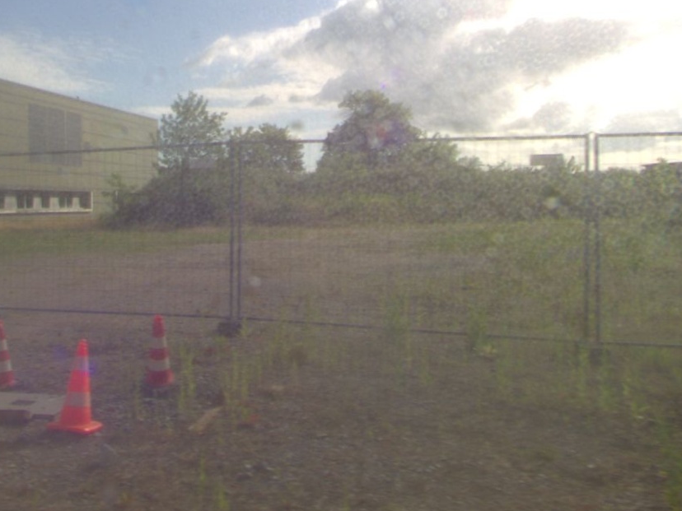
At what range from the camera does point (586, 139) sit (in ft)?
25.2

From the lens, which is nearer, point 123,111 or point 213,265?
point 213,265

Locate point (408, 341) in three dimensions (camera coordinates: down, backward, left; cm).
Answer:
(79, -800, -61)

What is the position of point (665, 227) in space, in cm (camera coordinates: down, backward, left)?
(-107, -3183, -1180)

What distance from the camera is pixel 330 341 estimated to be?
7847 millimetres

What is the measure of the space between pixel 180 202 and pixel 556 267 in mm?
34213

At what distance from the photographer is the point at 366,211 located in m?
53.8

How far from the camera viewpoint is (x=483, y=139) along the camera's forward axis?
312 inches

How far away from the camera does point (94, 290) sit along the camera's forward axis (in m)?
12.8

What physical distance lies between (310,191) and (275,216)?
1453 centimetres

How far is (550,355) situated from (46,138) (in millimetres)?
59424

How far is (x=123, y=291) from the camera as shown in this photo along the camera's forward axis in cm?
1251

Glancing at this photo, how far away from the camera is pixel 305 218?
162 feet

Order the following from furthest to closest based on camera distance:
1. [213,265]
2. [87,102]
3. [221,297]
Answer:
[87,102], [213,265], [221,297]

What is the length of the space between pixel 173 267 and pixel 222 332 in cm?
991

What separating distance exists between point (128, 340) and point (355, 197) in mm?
44837

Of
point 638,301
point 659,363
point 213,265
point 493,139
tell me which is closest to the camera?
point 659,363

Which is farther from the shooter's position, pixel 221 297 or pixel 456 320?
pixel 221 297

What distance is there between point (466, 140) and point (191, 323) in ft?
12.1

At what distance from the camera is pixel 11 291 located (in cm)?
1237

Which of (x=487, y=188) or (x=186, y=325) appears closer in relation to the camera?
(x=186, y=325)

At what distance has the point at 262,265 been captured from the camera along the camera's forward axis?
18301 millimetres

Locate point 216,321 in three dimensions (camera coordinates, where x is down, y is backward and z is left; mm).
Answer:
(748, -9514, 1488)
